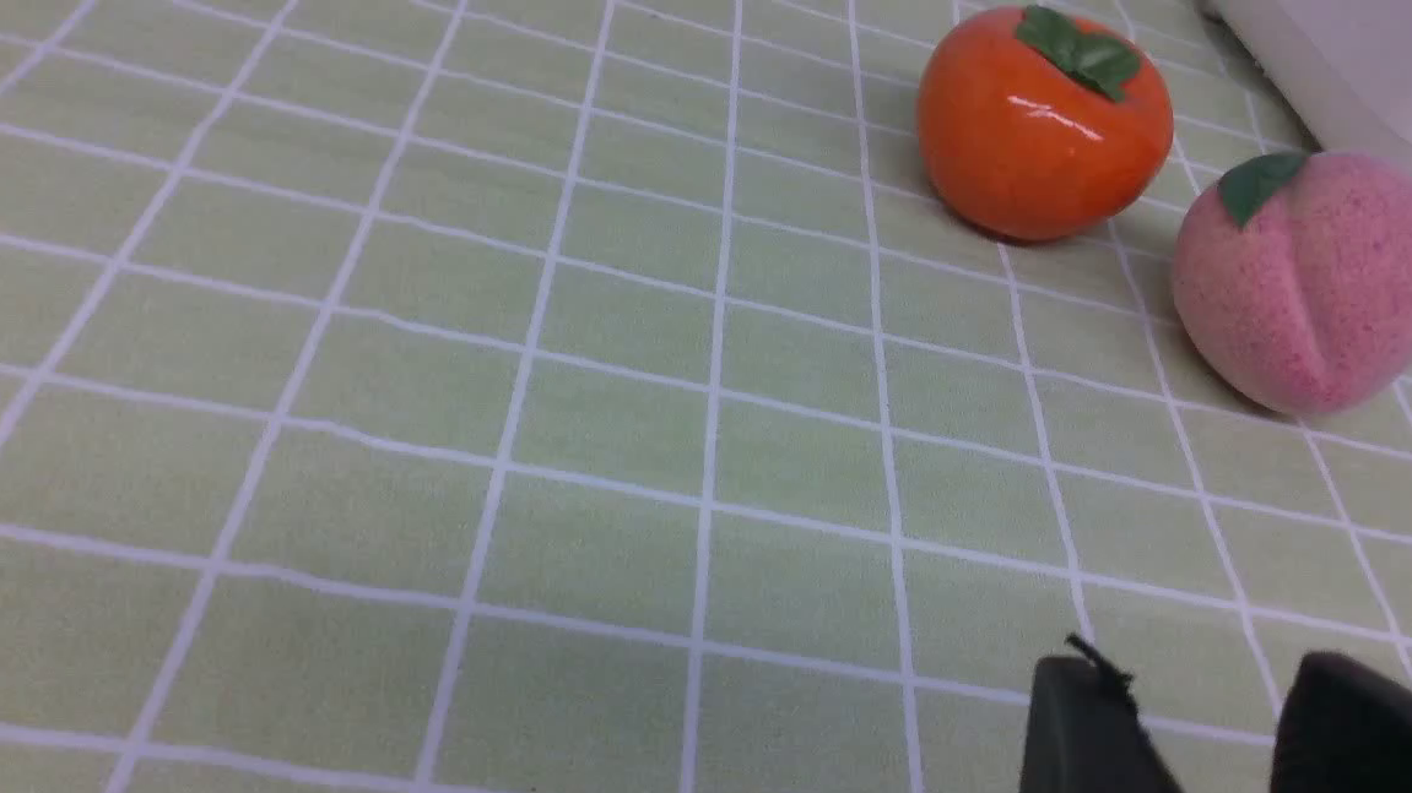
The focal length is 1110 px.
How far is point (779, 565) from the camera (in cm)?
24.3
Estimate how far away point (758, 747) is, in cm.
21.2
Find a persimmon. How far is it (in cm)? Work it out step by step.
Pixel: (1040, 123)
Opposite edges: (917, 123), (1173, 123)
Span in the image = 1173 - 917 = 256 px
Actual span ≈ 8.0 cm
Depth = focal length * actual span / span in the image = 1110 * 8.0 / 256 = 34.7 cm
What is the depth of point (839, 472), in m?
0.269
